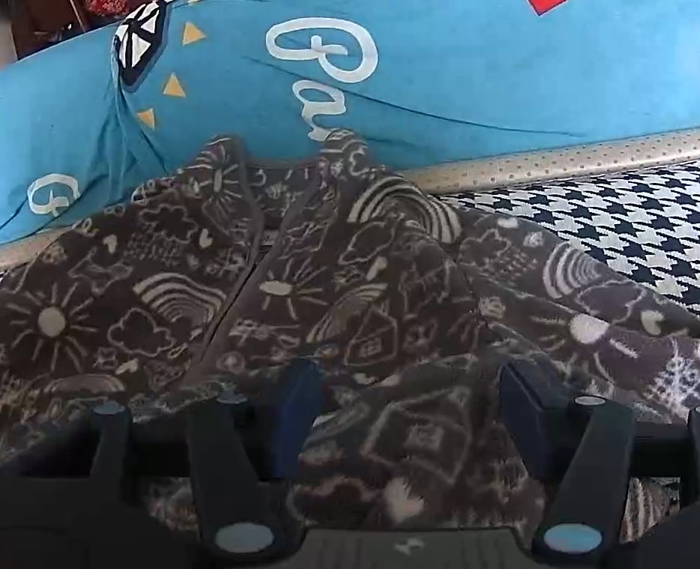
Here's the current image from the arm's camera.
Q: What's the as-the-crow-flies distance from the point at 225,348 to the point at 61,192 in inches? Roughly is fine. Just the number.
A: 12
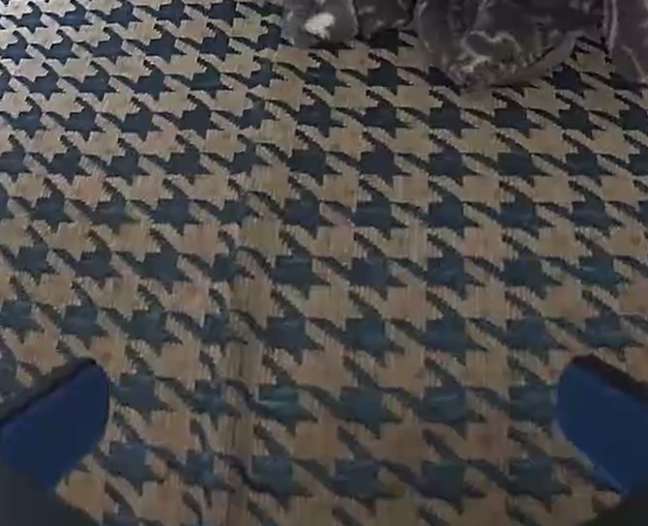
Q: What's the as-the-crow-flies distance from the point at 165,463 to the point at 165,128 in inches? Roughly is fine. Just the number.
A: 5
